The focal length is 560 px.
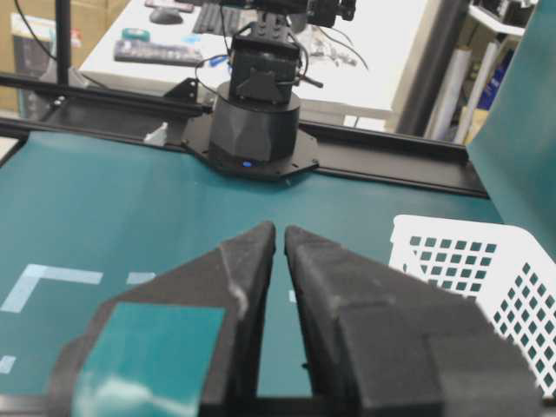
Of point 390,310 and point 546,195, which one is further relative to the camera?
point 546,195

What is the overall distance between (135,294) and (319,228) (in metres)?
0.62

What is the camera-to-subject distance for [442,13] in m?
2.68

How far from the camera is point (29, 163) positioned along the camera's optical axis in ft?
2.38

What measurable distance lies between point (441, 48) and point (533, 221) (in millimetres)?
2189

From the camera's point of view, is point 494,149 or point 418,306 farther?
point 494,149

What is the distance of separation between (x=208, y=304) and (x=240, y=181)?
69.7cm

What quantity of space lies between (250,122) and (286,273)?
0.25 m

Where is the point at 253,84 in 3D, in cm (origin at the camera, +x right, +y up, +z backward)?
(-3.0, 18.1, -77.2)

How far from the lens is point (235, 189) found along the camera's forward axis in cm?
76.0

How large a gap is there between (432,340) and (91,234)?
1.928 feet

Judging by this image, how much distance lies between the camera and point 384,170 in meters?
0.89

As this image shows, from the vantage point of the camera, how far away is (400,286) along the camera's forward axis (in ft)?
0.32

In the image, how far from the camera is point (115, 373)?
78 mm

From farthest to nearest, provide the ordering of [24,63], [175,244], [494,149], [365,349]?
[24,63] → [494,149] → [175,244] → [365,349]

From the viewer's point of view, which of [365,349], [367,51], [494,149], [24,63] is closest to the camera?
[365,349]

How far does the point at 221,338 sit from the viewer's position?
0.266 feet

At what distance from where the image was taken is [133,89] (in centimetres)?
124.1

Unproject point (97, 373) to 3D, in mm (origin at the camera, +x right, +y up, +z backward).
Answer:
(-25, -22, -78)

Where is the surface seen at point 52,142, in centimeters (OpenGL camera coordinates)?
(-30.9, 10.3, -78.3)

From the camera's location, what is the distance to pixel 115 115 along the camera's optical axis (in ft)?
2.96

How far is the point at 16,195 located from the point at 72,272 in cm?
16.2

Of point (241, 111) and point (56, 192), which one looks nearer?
point (56, 192)
